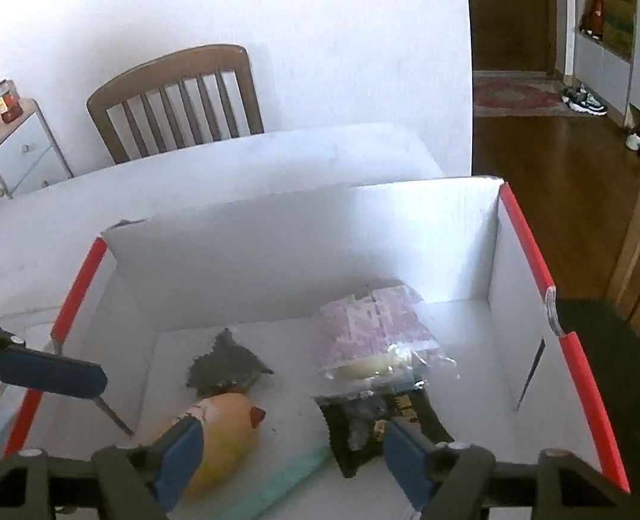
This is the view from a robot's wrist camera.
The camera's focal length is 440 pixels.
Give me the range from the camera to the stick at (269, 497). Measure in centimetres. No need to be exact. Roughly 23 cm from the viewpoint.
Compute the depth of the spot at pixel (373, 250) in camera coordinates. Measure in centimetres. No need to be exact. Roughly 31 cm.
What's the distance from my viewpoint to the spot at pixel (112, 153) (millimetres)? Its depth is about 1157 mm.
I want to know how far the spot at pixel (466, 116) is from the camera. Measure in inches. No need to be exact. Roughly 50 in from the viewpoint.
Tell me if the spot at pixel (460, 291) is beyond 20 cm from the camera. Yes
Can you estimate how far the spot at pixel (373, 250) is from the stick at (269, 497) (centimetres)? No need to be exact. Roughly 17 cm in a straight line.
